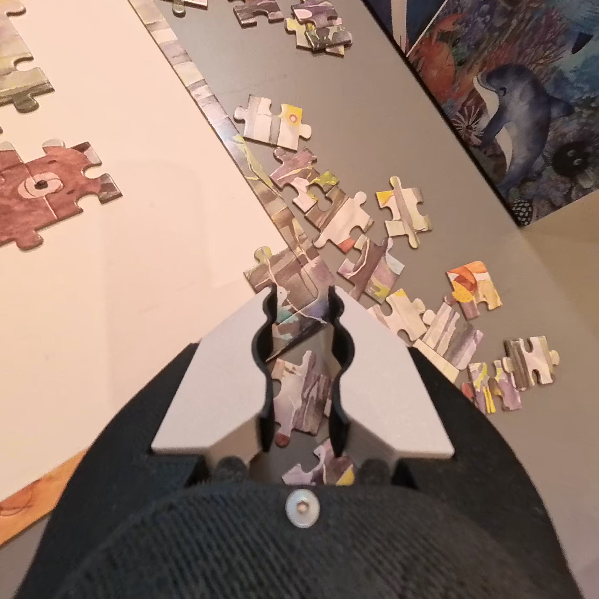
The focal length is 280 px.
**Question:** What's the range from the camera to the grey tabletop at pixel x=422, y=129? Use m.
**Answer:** Approx. 0.207 m.

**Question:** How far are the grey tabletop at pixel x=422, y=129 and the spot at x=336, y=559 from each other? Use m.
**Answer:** Approx. 0.246 m.

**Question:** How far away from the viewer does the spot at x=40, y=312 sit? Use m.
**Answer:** Approx. 0.134 m.

